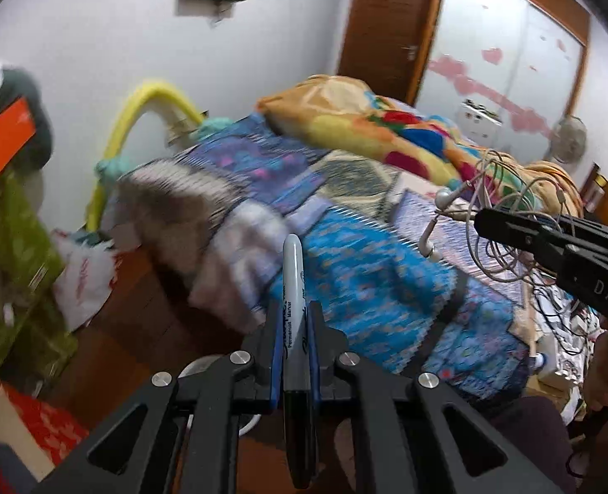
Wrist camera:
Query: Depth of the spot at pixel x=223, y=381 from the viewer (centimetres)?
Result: 6.6 centimetres
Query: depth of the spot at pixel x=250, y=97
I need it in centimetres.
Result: 152.2 centimetres
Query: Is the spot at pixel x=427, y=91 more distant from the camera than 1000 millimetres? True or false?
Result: true
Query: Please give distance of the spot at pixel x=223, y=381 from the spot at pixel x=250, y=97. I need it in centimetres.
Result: 184.0 centimetres
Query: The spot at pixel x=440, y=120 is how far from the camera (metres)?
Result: 0.980 metres
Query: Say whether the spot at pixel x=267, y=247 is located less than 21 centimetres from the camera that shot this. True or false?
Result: false
